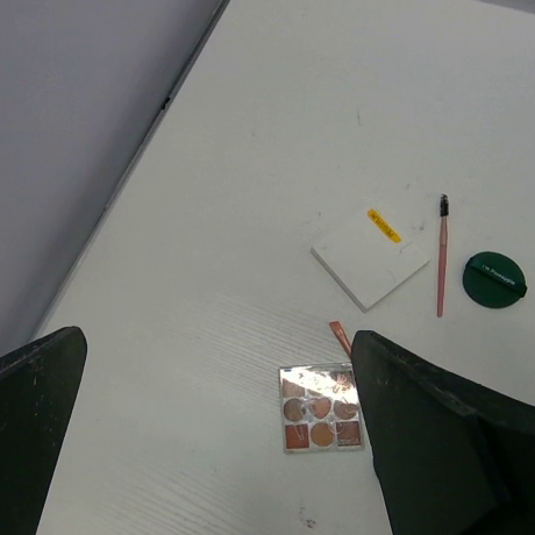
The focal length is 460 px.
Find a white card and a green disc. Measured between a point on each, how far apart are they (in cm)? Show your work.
White card: pixel (370, 257), depth ≈ 40.6 cm
Green disc: pixel (494, 280), depth ≈ 39.1 cm
Offset in the image plane ≈ 10.7 cm
Depth offset = 40.6 − 39.1 = 1.5 cm
Straight-line distance = √(offset in the image plane² + depth offset²) = √(10.7² + 1.5²) = 10.8 cm
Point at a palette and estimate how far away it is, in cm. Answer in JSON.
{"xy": [321, 407], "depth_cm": 37.6}
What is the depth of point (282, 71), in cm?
49.3
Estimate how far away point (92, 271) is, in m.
0.441
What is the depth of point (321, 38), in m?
0.502
